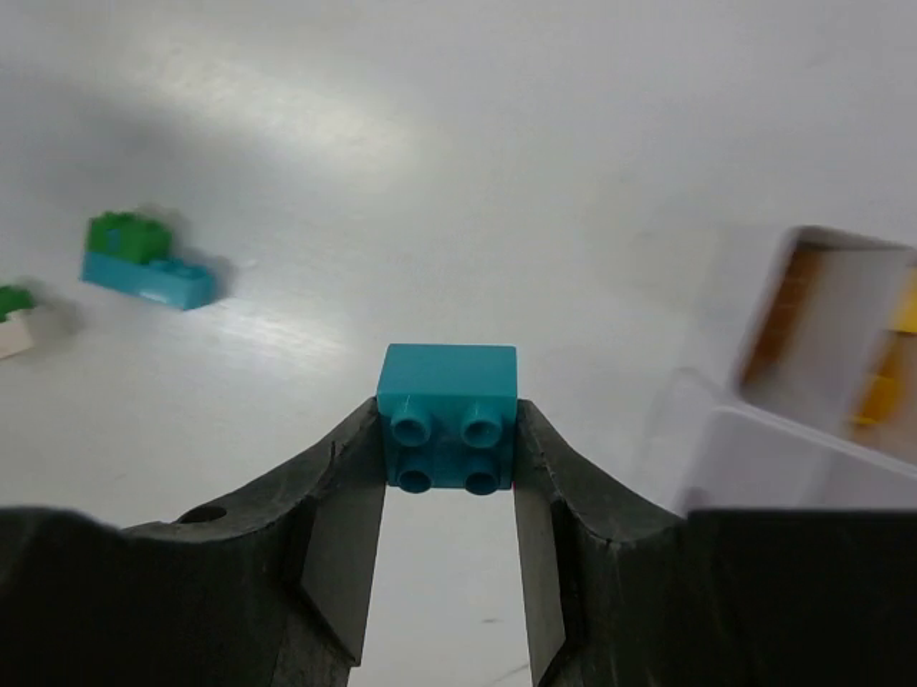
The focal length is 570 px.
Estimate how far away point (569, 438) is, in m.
0.357
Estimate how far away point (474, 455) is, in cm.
13.7
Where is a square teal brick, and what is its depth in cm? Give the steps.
Position in the image: (446, 374)
Edges: (445, 488), (447, 345)
Apparent span = sqrt((447 - 445)**2 + (488 - 345)**2) = 143 px
Real span ~ 3.6 cm
Distance = focal length * real span / apparent span = 570 * 3.6 / 143 = 14.3 cm
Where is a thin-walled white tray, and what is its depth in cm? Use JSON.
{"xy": [803, 430], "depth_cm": 27.2}
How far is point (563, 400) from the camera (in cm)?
35.1
